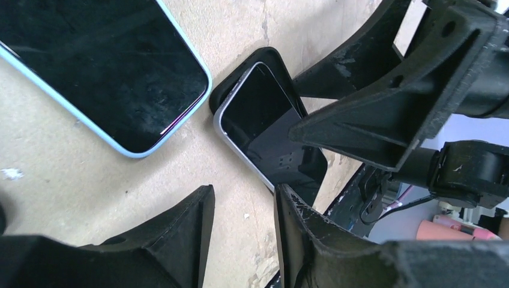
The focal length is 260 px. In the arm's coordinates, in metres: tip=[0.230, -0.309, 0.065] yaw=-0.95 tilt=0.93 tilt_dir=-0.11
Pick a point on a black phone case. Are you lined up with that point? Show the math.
Black phone case: pixel (266, 55)
Spot straight below the gripper: (194, 168)
Error right in the picture: about 0.058 m
Error up in the picture: about 0.085 m
Picture right, in the arm's axes = (cos(yaw), sin(yaw)) = (cos(-0.95), sin(-0.95)) = (0.582, -0.813)
Picture up, in the arm's axes = (-sin(yaw), cos(yaw)) = (0.813, 0.582)
Move = error right * picture right + error up * picture up = 0.058 * (0.582, -0.813) + 0.085 * (0.813, 0.582) = (0.103, 0.002) m
Goal = tip + move = (0.230, -0.309) + (0.103, 0.002) = (0.333, -0.307) m
Length of the move = sqrt(0.103^2 + 0.002^2) = 0.103 m
Lined up (within 0.02 m)? 0.103 >= 0.02, so no
